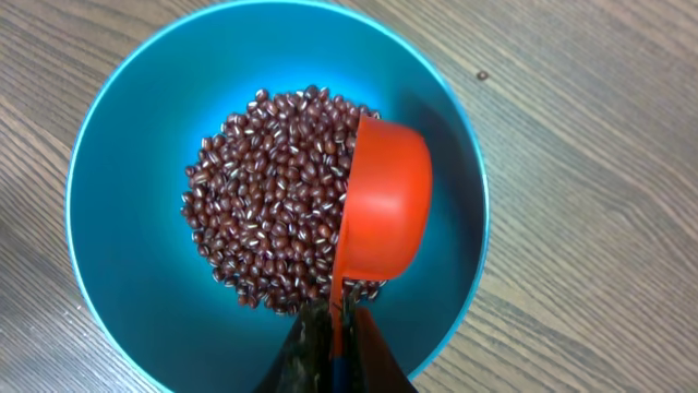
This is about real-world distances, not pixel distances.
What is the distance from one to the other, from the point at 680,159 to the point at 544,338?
0.471 ft

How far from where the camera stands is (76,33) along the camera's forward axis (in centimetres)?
24.5

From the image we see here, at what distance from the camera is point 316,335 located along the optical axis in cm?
7.3

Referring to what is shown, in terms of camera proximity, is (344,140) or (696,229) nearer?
(344,140)

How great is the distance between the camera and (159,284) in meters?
0.169

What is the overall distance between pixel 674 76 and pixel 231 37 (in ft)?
0.880

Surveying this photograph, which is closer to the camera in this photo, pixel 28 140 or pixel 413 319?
pixel 413 319

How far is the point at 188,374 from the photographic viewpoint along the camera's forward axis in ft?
0.489

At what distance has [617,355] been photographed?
0.229 m

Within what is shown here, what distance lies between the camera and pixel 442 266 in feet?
0.515

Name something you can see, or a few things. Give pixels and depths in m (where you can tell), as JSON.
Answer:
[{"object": "orange scoop", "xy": [384, 202]}, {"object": "blue bowl", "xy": [120, 262], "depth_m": 0.156}]

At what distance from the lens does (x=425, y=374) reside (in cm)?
23.7

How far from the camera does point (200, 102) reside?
17.8 cm

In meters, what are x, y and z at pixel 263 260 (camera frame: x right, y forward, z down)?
(-0.044, 0.187, 0.035)

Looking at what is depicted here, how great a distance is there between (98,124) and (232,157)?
0.201ft

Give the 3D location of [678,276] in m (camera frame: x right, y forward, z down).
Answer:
(0.214, 0.226, 0.053)

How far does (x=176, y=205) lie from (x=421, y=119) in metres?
0.133

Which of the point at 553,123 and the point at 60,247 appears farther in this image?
the point at 60,247
